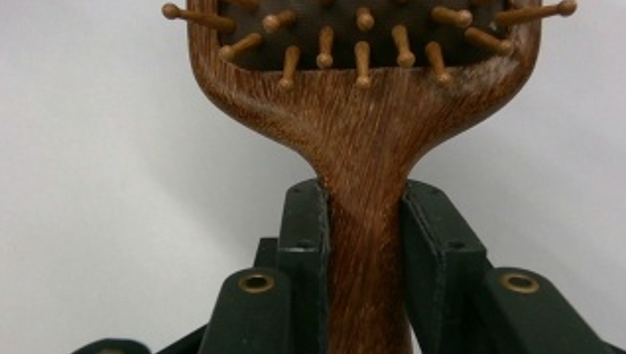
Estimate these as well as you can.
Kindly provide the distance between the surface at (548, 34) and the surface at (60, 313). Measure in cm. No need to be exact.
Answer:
Around 25 cm, point to point.
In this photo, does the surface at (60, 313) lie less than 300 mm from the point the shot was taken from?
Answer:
Yes.
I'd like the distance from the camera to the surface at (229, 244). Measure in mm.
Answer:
That's 162 mm.
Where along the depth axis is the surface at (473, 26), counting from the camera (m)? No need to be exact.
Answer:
Around 0.08 m.
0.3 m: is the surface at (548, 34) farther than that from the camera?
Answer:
No.
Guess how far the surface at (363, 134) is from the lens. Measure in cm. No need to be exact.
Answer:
I'd say 8 cm.
